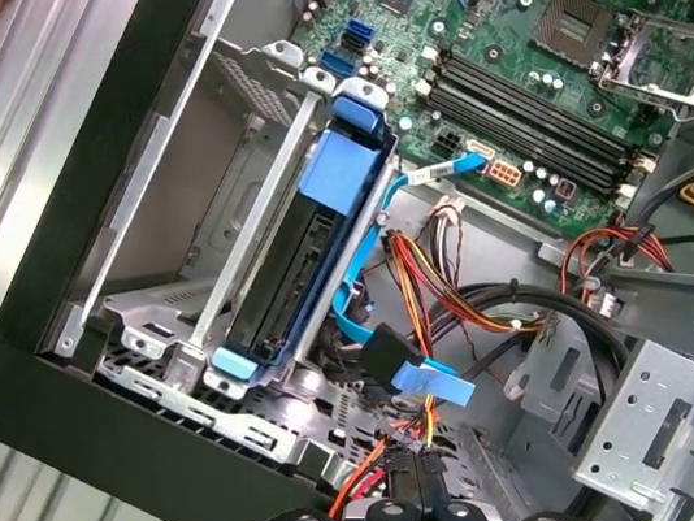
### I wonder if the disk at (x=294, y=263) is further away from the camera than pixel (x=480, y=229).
no

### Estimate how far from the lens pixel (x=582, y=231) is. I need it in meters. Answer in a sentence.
Pixel (x=582, y=231) has a depth from the camera of 0.328 meters.

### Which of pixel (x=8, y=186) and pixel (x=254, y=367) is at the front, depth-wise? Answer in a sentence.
Between pixel (x=8, y=186) and pixel (x=254, y=367), the one more in the foreground is pixel (x=254, y=367).

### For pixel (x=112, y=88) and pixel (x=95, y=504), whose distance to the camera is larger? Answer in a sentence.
Checking pixel (x=112, y=88) against pixel (x=95, y=504), the farther from the camera turns out to be pixel (x=95, y=504).

